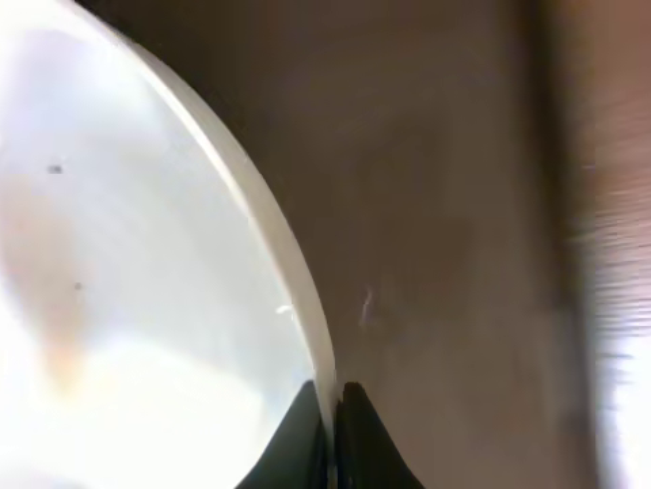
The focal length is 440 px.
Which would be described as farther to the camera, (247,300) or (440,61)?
(440,61)

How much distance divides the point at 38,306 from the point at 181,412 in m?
0.057

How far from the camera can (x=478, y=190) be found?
146 millimetres

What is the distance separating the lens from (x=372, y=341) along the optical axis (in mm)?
162

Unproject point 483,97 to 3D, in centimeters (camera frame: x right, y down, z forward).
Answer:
(5.1, -4.7, 14.0)

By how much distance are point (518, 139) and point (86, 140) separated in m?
0.126

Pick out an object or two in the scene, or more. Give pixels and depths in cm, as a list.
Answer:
- plate (91, 273): 11.8 cm

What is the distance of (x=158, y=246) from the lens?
0.346ft

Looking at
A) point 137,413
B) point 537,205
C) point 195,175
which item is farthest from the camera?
point 537,205

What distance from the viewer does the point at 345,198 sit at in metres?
0.154

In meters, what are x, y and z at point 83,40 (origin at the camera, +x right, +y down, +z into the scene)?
(-0.055, -0.046, 0.099)

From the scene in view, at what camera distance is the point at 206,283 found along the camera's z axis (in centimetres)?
10.1

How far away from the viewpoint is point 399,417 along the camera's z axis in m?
0.166

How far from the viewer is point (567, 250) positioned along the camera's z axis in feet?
0.475

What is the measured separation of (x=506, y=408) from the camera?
0.519 ft

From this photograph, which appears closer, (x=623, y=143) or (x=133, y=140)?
(x=133, y=140)

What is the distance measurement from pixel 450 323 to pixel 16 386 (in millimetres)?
143

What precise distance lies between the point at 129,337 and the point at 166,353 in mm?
13
